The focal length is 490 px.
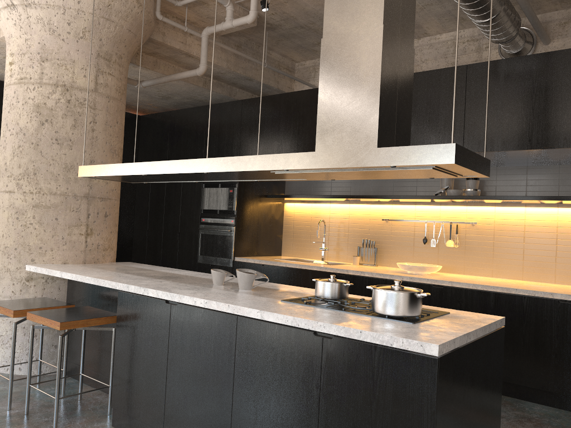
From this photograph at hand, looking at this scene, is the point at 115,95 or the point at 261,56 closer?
the point at 115,95

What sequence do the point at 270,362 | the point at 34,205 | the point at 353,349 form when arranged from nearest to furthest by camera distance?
1. the point at 353,349
2. the point at 270,362
3. the point at 34,205

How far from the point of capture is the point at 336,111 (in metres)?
2.65

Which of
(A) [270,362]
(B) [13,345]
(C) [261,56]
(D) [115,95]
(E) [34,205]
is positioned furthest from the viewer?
(C) [261,56]

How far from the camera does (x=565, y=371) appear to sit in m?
4.07

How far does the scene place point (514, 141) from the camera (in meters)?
4.41

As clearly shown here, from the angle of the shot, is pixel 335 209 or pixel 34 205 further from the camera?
pixel 335 209

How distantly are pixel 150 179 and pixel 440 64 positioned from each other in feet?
12.6

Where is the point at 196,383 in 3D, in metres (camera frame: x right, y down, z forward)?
(-0.50, 0.96, 2.78)

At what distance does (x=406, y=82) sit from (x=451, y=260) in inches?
136

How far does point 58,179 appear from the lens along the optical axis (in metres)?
4.29

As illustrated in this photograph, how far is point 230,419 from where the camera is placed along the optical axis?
2.61m

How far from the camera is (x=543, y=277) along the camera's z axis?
16.8 ft

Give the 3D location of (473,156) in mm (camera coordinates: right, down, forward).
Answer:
(898, -276, 2367)

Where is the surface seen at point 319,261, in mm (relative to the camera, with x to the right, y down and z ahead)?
(447, 625, 6557)

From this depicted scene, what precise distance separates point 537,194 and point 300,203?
3.07 m

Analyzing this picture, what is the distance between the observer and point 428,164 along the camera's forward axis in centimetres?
225

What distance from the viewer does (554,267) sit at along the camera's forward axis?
506 cm

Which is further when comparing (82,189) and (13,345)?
(82,189)

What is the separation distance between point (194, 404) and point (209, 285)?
0.87 meters

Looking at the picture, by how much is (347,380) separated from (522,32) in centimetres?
440

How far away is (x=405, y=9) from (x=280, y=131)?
11.3ft

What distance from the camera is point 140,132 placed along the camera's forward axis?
25.7ft
